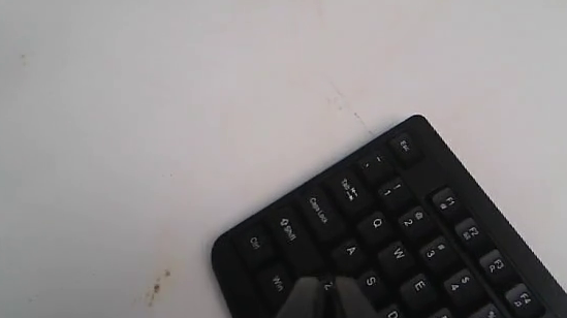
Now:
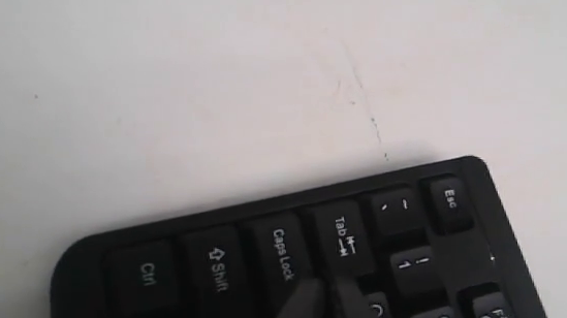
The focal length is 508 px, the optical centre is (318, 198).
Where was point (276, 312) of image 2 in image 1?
[324, 240]
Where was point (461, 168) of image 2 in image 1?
[409, 125]
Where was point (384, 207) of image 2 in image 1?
[367, 165]
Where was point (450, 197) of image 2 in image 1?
[404, 145]
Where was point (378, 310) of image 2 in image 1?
[379, 222]
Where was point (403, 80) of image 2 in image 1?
[367, 79]
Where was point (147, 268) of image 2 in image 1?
[253, 240]
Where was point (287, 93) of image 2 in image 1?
[299, 118]
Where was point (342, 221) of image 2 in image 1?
[345, 181]
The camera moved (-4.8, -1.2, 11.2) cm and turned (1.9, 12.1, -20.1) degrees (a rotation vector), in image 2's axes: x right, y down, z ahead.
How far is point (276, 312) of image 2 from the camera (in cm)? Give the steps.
In image 1: (324, 240)
Lens distortion: small
With the camera's turn undone = (324, 240) rotated by (-1.9, -12.1, 20.1) degrees = (199, 238)
Disparity in x = 199 - 276 = -77 px
Pixels from centre = 199 - 318 = -119 px
Depth = (focal length * move right - pixels from centre * move ahead) / disparity = (508 * (-4.8) - (-119) * 11.2) / (-77) = (-2438.4 - (-1332.8)) / (-77) = -1105.6 / (-77) = 14.4 cm
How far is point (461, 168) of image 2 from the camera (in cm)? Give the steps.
In image 1: (409, 125)
Lens distortion: small
With the camera's turn undone = (409, 125) rotated by (-1.9, -12.1, 20.1) degrees = (319, 160)
Disparity in x = 319 - 461 = -142 px
Pixels from centre = 319 - 318 = 1 px
Depth = (focal length * move right - pixels from centre * move ahead) / disparity = (508 * (-4.8) - 1 * 11.2) / (-142) = (-2438.4 - 11.2) / (-142) = -2449.6 / (-142) = 17.3 cm
